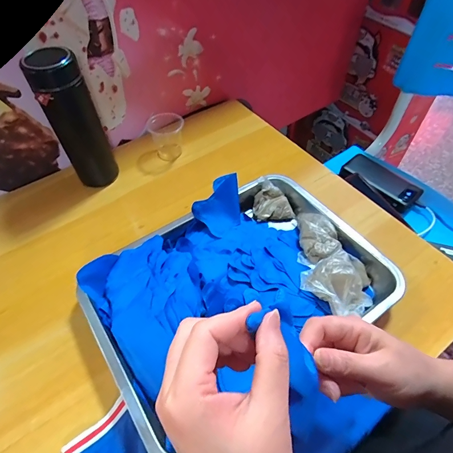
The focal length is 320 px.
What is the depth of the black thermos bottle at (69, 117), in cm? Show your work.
Opposite edges: (40, 48), (108, 185)
True size ≈ 24.5 cm
Apparent size = √((108 − 40)² + (185 − 48)²) = 153 px
Depth = focal length × true size / apparent size = 320 × 24.5 / 153 = 51.2 cm
